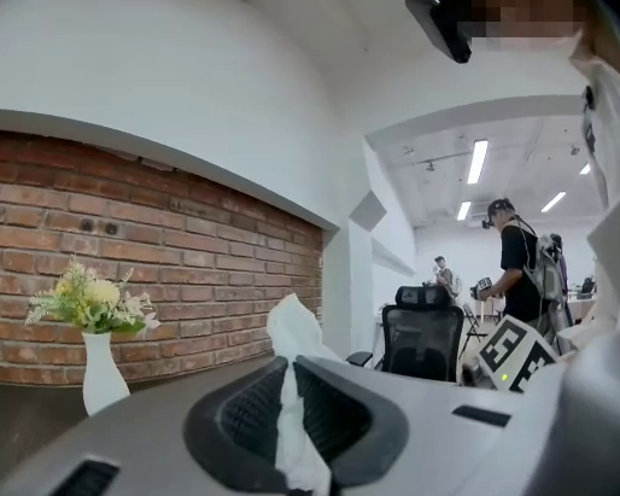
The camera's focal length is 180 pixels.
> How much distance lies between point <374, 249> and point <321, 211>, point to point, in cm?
119.2 centimeters
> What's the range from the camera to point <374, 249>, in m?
1.973 meters
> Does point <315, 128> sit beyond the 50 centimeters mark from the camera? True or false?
True
